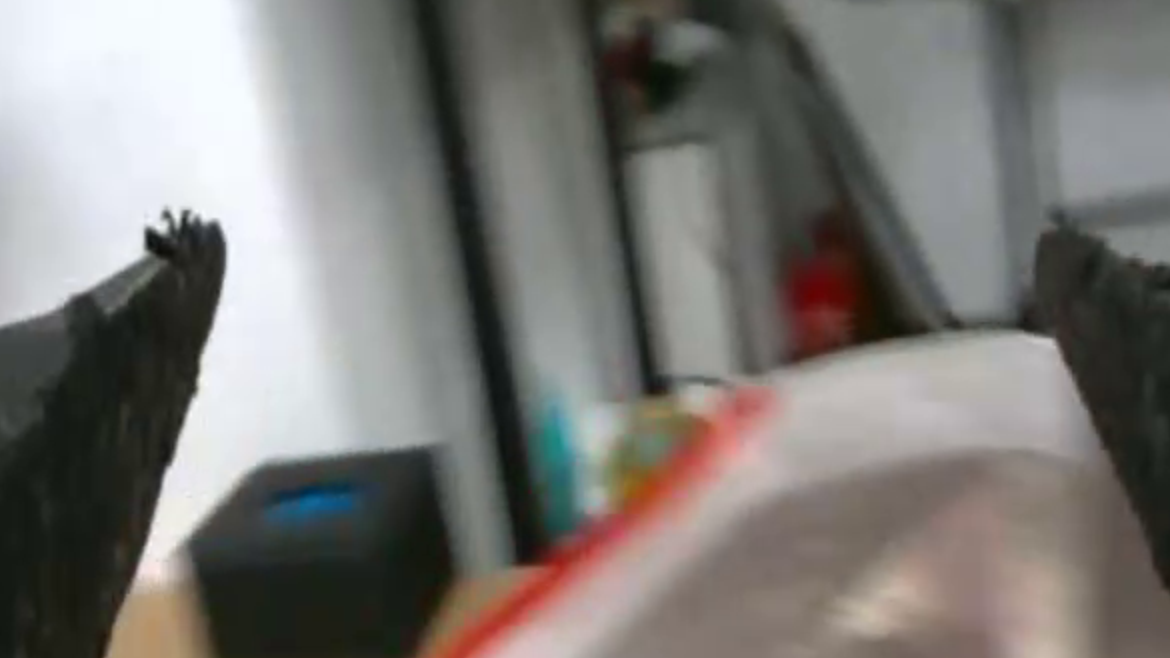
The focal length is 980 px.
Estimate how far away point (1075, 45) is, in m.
2.62
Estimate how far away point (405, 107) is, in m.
1.00
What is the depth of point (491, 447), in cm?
100.5
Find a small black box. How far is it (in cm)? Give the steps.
Pixel: (321, 565)
Opposite edges: (197, 583), (451, 552)
Span in the image = √((451 - 197)² + (583 - 552)²) = 256 px
Actual span ≈ 20.9 cm
Depth = focal length · actual span / span in the image = 980 · 20.9 / 256 = 80.0 cm
